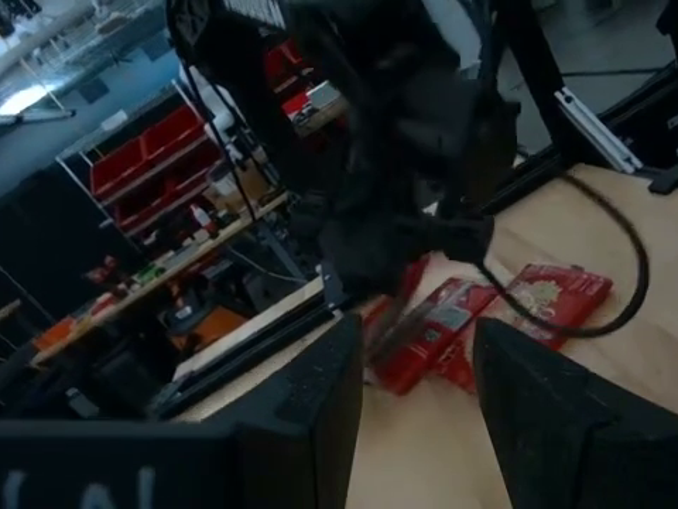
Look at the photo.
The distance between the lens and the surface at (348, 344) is 0.087 metres.
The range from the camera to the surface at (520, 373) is 0.075 metres.
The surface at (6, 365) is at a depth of 3.307 metres.
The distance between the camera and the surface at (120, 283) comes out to 3.040 metres.
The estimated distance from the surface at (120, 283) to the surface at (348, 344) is 3.263 metres.
